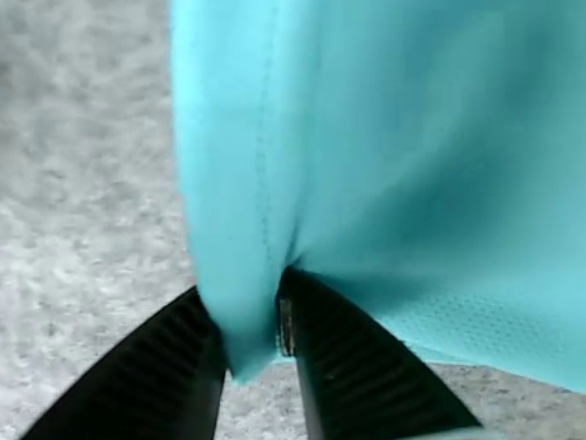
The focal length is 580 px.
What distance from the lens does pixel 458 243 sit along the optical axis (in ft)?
0.392

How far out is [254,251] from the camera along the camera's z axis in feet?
0.378

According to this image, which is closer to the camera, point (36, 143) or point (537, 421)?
point (36, 143)

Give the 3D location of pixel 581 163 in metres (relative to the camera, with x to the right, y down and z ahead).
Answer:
(0.052, -0.010, 0.106)

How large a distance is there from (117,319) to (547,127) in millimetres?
103

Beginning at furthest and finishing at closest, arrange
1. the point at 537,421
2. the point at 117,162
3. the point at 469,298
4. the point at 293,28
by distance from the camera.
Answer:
the point at 537,421, the point at 469,298, the point at 117,162, the point at 293,28

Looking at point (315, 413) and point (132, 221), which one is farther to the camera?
point (132, 221)

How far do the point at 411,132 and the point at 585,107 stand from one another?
0.029 meters

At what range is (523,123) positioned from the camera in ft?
0.332

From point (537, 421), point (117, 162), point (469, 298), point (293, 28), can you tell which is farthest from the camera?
point (537, 421)

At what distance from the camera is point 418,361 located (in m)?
0.098

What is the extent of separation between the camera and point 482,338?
0.437ft

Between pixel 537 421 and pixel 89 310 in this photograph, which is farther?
pixel 537 421

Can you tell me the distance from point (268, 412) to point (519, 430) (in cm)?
7.9

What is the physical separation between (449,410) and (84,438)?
0.052m

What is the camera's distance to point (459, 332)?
0.435 ft

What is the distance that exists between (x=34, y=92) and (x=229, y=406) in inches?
4.24

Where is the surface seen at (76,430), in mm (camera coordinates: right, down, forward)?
(-30, 29, 83)

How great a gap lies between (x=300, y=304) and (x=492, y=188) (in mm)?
43

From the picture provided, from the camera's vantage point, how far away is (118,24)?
0.290 ft

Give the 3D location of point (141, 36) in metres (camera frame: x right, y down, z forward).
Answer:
(-0.024, -0.029, 0.090)

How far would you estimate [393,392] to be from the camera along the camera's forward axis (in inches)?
3.60

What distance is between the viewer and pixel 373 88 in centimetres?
9.6
